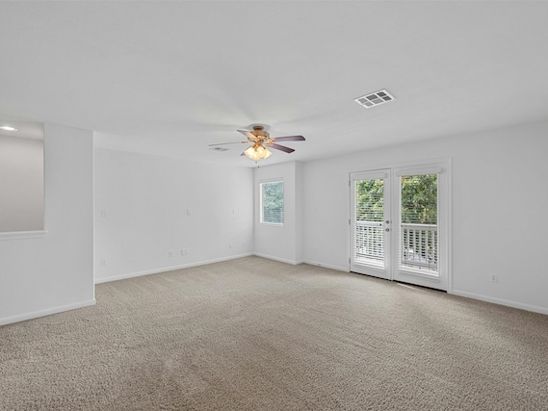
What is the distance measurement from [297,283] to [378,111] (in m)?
3.13

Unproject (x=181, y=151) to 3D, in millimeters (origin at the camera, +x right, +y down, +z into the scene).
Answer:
(-1815, -1059, 5118)

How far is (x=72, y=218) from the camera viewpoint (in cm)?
359

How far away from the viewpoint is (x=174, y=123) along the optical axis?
3.44 metres

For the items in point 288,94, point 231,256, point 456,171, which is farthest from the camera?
point 231,256

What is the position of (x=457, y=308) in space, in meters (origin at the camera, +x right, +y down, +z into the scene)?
(2.49, 1.39, 3.64)

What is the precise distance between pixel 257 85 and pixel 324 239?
170 inches

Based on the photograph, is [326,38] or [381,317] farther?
[381,317]

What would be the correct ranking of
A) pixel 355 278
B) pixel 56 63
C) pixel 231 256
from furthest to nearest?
pixel 231 256 > pixel 355 278 > pixel 56 63

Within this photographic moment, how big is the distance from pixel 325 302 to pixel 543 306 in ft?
9.03

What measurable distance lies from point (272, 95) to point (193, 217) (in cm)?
418

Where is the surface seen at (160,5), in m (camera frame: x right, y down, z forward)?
(-0.62, -1.10, 1.43)

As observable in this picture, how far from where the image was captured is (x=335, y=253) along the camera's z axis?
581 cm

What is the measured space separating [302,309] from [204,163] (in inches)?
163

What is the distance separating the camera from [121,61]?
196 cm

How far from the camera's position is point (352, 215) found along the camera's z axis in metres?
5.50

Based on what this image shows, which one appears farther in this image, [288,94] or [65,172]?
[65,172]

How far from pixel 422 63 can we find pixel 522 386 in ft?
8.55

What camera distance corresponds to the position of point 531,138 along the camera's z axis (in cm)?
357

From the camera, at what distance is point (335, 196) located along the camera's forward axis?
5770mm

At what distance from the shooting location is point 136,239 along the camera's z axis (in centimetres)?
520

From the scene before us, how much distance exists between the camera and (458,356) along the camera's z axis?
2479 mm
